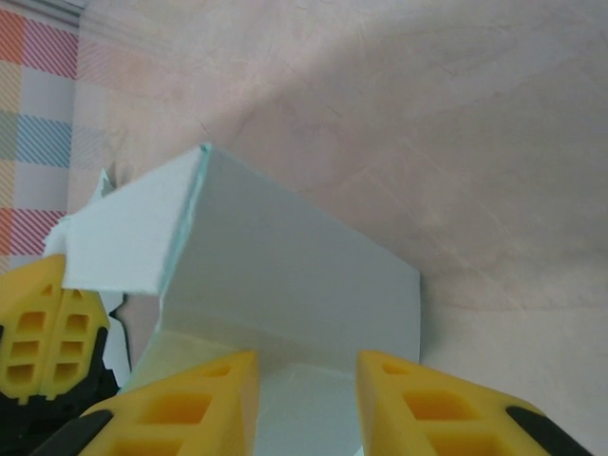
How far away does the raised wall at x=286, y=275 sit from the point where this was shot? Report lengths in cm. Roughly 10.0 centimetres
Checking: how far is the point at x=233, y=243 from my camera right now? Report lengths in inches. Roughly 3.6 inches
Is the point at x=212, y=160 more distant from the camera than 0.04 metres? Yes
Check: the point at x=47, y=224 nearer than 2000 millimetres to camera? Yes
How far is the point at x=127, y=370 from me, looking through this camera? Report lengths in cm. Roughly 39.1 centimetres
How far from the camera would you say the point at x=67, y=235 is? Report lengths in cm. Roughly 19.1 centimetres
